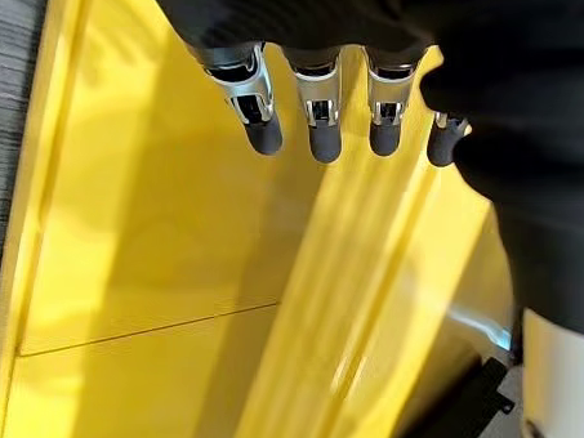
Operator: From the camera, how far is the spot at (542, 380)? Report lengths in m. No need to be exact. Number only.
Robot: 0.07
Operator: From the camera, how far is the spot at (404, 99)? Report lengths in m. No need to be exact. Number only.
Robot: 0.15
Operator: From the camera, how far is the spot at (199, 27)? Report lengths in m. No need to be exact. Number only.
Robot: 0.09
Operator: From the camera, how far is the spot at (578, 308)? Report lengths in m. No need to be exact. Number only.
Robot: 0.06
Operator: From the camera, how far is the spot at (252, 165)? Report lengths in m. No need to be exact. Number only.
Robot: 0.70
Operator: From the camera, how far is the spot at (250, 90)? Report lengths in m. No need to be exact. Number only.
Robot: 0.14
